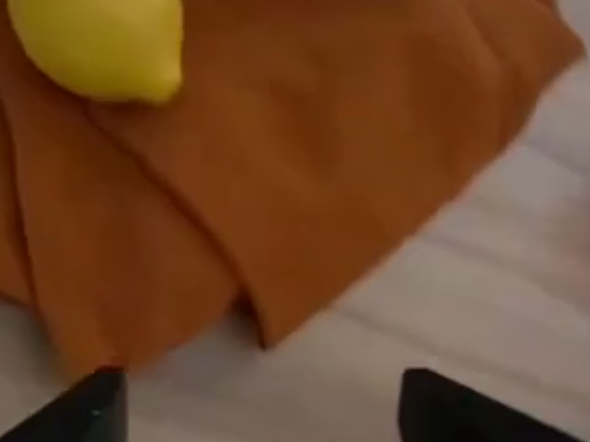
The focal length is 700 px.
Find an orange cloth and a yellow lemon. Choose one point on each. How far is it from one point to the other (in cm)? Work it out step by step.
Orange cloth: pixel (284, 108), depth ≈ 19.9 cm
Yellow lemon: pixel (93, 1), depth ≈ 17.0 cm
Difference in the image plane ≈ 5.4 cm
Depth difference = 19.9 − 17.0 = 2.9 cm
Total distance = √(difference in the image plane² + depth difference²) = √(5.4² + 2.9²) = 6.1 cm
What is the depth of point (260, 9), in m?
0.205
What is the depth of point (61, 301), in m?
0.181
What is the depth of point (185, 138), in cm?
19.4
